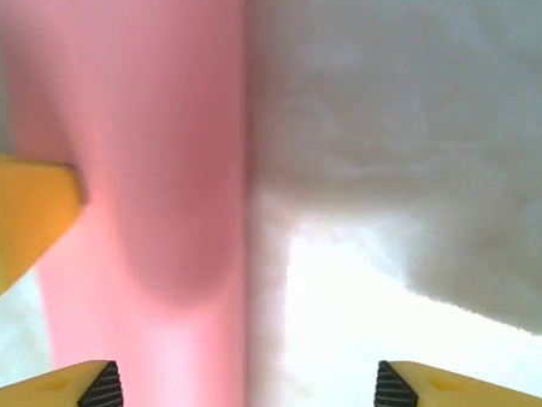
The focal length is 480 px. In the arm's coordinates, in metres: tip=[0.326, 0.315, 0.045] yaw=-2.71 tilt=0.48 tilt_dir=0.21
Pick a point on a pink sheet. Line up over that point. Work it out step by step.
Pink sheet: at (119, 5)
Going straight down, the gripper lands at: (309, 301)
Gap right in the image ≈ -0.051 m
Gap up in the image ≈ 0.072 m
Image right, in the arm's axes = (cos(yaw), sin(yaw)) = (cos(-2.71), sin(-2.71)) = (-0.908, -0.418)
Image up, in the arm's axes = (-sin(yaw), cos(yaw)) = (0.418, -0.908)
Move = gap right · image right + gap up · image up = -0.051 · (-0.908, -0.418) + 0.072 · (0.418, -0.908) = (0.076, -0.044) m
Goal = tip + move = (0.326, 0.315) + (0.076, -0.044) = (0.402, 0.271) m
Distance to move = √(0.076² + (-0.044)²) = 0.088 m
Lined up before moving (within 0.02 m)? 0.088 ≥ 0.02, so no
